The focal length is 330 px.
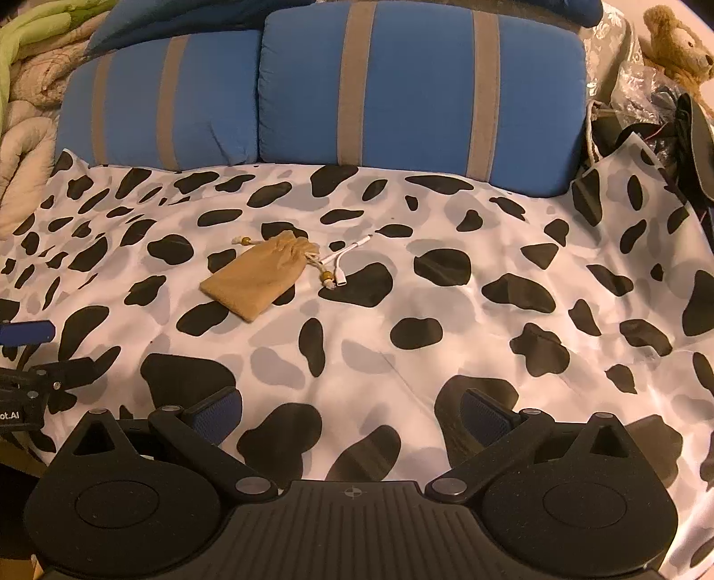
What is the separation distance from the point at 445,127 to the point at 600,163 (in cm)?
26.2

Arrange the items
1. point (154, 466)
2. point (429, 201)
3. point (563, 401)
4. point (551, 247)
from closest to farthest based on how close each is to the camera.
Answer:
point (154, 466) < point (563, 401) < point (551, 247) < point (429, 201)

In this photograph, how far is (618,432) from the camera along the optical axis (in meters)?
0.065

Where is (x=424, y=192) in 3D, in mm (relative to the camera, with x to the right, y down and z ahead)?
(105, -174, 465)

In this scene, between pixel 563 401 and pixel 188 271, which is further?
pixel 188 271

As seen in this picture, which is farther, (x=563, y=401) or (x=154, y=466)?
(x=563, y=401)

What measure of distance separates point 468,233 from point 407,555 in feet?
1.360

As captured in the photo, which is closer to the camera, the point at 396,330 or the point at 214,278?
the point at 396,330

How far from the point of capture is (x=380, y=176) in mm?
515

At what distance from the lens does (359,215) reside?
46.7cm

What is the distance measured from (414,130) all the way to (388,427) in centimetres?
44.9

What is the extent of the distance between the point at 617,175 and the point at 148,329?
2.207 ft

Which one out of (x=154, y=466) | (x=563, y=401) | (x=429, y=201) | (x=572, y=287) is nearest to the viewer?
(x=154, y=466)

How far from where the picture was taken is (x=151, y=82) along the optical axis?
18.58 inches

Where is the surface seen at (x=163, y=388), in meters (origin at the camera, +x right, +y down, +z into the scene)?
(-0.175, 0.072, 0.267)

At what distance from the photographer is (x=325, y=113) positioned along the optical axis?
0.492 m

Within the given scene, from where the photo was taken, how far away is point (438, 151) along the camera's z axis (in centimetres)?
48.9

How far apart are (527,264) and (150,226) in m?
0.531

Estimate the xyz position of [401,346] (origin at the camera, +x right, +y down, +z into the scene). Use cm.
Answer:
(4.4, 3.2, 30.0)

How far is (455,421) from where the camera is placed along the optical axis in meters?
0.243

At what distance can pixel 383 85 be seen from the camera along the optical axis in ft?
1.458

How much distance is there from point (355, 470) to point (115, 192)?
72.4 centimetres

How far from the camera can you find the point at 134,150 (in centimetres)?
55.0
